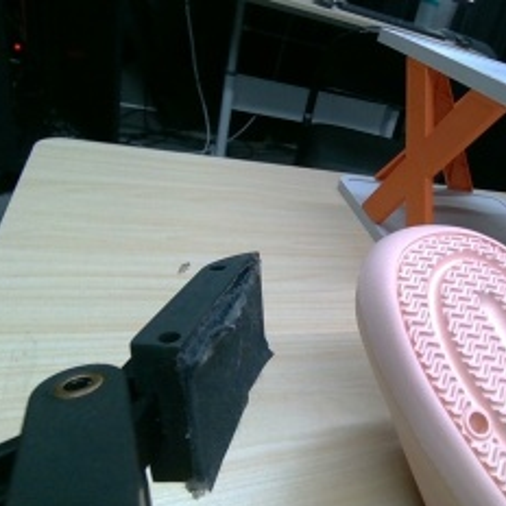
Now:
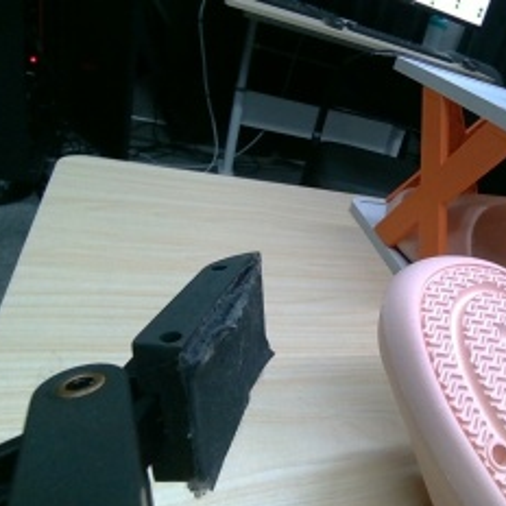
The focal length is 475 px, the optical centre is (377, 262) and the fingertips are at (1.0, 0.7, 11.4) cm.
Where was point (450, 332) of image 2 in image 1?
[427, 300]
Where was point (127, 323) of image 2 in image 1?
[106, 304]
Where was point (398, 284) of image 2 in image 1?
[375, 254]
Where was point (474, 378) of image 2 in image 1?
[452, 346]
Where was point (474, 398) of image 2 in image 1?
[451, 366]
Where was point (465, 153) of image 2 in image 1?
[450, 123]
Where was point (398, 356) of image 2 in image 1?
[373, 326]
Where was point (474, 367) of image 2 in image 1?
[452, 335]
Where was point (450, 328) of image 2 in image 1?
[427, 296]
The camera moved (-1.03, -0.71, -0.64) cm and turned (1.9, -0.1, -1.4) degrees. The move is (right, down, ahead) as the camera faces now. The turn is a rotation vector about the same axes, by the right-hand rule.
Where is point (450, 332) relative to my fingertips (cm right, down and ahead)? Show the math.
Same point in image 1: (427, 300)
Lens distortion: small
With the camera's turn undone = (427, 300) rotated by (-1.9, 0.1, 1.4) degrees = (427, 317)
Parallax in x = 427 - 450 = -23 px
Pixels from centre = 427 - 377 = 50 px
Depth = (focal length * move right - pixels from centre * move ahead) / parallax = (475 * (-1.03) - 50 * (-0.64)) / (-23) = (-489.25 - (-32)) / (-23) = -457.25 / (-23) = 19.9 cm
Right of the camera = (x - centre x) * depth / focal length = (450 - 377) * 19.9 / 475 = 3.1 cm
Down from the camera = (y - centre y) * depth / focal length = (332 - 262) * 19.9 / 475 = 2.9 cm
Offset = (right, down, depth) - fingertips = (3.1, 2.9, 19.9) - (1.0, 0.7, 11.4) = (2.1, 2.2, 8.5) cm
Would closing now pinch that exact spot? no
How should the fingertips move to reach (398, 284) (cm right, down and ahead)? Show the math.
Same point in image 1: (375, 254)
Lens distortion: small
With the camera's turn undone = (375, 254) rotated by (-1.9, 0.1, 1.4) degrees = (376, 270)
Parallax in x = 376 - 398 = -22 px
Pixels from centre = 376 - 377 = -1 px
Depth = (focal length * move right - pixels from centre * move ahead) / parallax = (475 * (-1.03) - (-1) * (-0.64)) / (-22) = (-489.25 - 0.64) / (-22) = -489.89 / (-22) = 22.3 cm
Right of the camera = (x - centre x) * depth / focal length = (398 - 377) * 22.3 / 475 = 1.0 cm
Down from the camera = (y - centre y) * depth / focal length = (284 - 262) * 22.3 / 475 = 1.0 cm
Offset = (right, down, depth) - fingertips = (1.0, 1.0, 22.3) - (1.0, 0.7, 11.4) = (0.0, 0.3, 10.9) cm
Would closing now pinch that exact spot? no
